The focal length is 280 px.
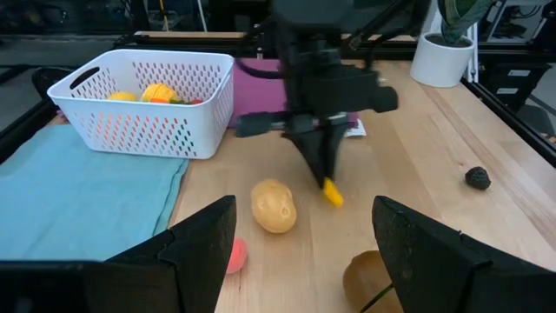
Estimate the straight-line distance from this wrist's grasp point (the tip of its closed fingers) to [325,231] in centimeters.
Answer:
18.4

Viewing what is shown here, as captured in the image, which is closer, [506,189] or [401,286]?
[401,286]

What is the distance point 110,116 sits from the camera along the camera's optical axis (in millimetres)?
313

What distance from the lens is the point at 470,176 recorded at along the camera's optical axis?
0.328 meters

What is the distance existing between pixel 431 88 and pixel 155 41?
1.984 feet

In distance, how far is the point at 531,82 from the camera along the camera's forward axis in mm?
641

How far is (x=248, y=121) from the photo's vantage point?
0.858ft

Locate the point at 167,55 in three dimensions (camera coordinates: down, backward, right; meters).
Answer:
(-0.153, -0.410, -0.166)

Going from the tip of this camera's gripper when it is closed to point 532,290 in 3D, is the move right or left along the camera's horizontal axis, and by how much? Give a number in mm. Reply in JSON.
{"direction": "right", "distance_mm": 31}

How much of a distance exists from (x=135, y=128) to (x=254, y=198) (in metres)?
0.165

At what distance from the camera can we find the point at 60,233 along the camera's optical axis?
0.270 meters

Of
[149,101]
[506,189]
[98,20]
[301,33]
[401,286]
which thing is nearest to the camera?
[401,286]

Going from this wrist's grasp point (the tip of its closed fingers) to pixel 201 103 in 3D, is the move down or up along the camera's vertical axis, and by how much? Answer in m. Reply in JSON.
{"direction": "up", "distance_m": 0.077}

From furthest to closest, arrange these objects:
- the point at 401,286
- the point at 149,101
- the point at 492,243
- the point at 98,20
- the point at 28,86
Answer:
the point at 98,20, the point at 28,86, the point at 149,101, the point at 492,243, the point at 401,286

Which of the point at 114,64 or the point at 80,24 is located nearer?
the point at 114,64

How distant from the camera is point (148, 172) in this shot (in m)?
0.335

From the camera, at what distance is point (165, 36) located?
0.676 metres

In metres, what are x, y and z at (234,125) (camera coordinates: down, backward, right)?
(-0.050, -0.414, -0.068)

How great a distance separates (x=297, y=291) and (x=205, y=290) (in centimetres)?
18.0

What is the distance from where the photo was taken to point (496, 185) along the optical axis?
0.335 m

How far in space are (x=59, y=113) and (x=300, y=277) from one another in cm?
44.3

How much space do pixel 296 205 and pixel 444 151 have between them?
22.8 centimetres

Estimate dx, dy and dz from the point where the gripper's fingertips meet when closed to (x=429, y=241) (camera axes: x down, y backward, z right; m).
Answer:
(0.002, 0.038, 0.028)

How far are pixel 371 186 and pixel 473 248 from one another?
0.891 feet

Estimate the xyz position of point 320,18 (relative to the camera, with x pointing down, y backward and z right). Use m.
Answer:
(-0.112, -0.222, 0.031)

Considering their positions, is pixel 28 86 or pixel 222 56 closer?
pixel 222 56

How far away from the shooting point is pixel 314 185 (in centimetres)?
33.0
